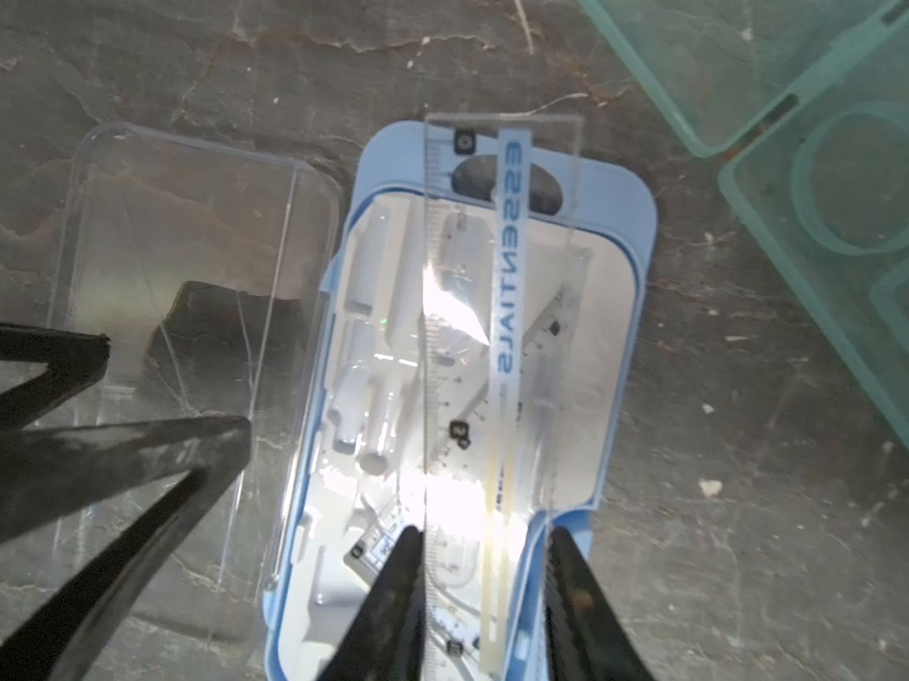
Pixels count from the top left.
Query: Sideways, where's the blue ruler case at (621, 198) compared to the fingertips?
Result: right by 1.6 inches
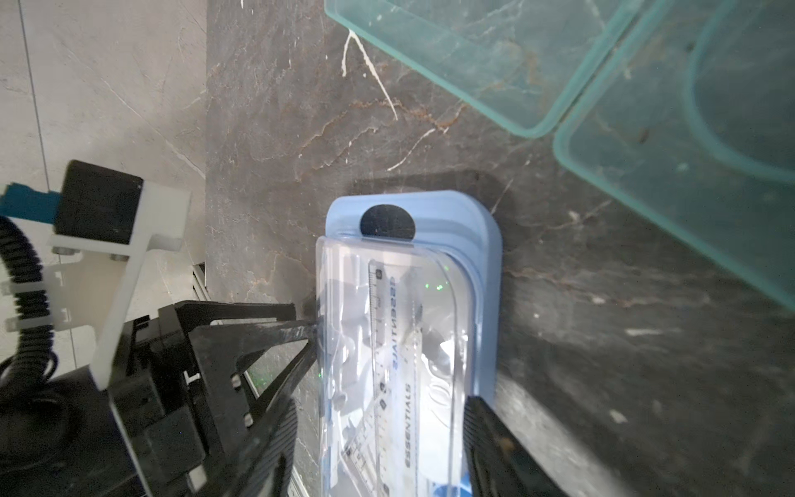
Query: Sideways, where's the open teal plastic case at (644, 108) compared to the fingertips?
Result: right by 2.7 inches
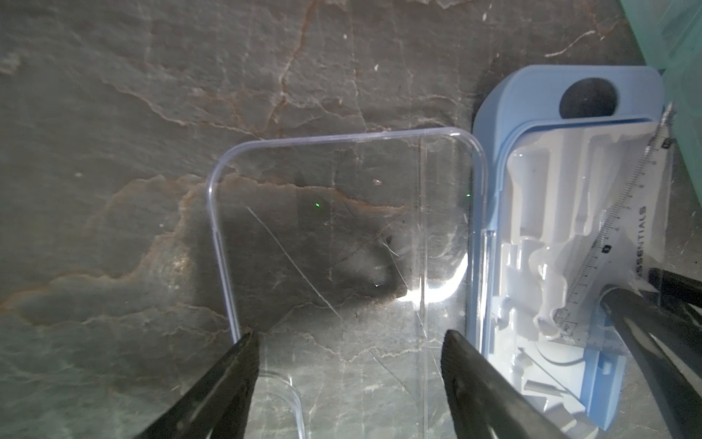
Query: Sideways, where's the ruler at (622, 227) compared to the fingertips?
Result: right by 5.0 inches
